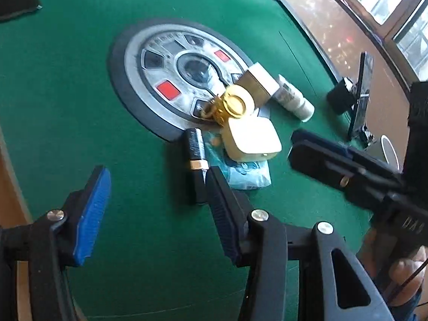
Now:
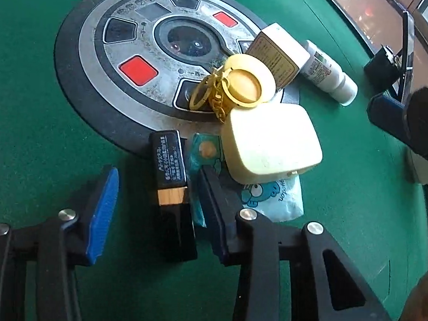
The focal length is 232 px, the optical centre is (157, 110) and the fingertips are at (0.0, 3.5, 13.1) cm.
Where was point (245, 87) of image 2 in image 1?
[236, 106]
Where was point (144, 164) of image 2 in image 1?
[178, 148]
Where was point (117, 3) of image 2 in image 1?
[148, 37]
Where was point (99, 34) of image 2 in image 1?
[139, 61]
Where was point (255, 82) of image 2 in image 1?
[242, 103]
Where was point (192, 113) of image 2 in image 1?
[203, 120]
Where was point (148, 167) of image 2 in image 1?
[180, 149]
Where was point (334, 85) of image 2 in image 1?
[296, 107]
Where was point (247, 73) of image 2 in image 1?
[238, 98]
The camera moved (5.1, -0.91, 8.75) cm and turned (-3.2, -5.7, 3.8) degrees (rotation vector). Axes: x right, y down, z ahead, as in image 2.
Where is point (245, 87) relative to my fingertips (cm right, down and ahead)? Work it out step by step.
Match in image 1: (236, 106)
Lens distortion: too large to triangulate
Estimated depth ~ 13.7 cm
Right of the camera ~ 5.5 cm
Down from the camera ~ -1.4 cm
From the fingertips = (right, down, depth) - fingertips = (5.5, -1.4, 13.7) - (0.0, 3.5, 13.1) = (5.5, -4.9, 0.6) cm
Would the fingertips close on that exact spot? no
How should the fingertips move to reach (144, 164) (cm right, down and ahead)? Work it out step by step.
Match in image 1: (178, 148)
Lens distortion: small
Without the rotation = (178, 148) rotated by (3.2, 5.7, -3.8) degrees = (203, 133)
Disparity in x = 203 - 144 = 59 px
Pixels from centre = 203 - 157 = 46 px
Depth = (focal length * move right - pixels from centre * move ahead) / disparity = (232 * 5.1 - 46 * 8.75) / 59 = (1183.2 - 402.5) / 59 = 780.7 / 59 = 13.2 cm
Right of the camera = (x - centre x) * depth / focal length = (144 - 157) * 13.2 / 232 = -0.7 cm
Down from the camera = (y - centre y) * depth / focal length = (164 - 110) * 13.2 / 232 = 3.1 cm
From the fingertips = (right, down, depth) - fingertips = (-0.7, 3.1, 13.2) - (0.0, 3.5, 13.1) = (-0.7, -0.4, 0.1) cm
Would the fingertips close on that exact spot? yes
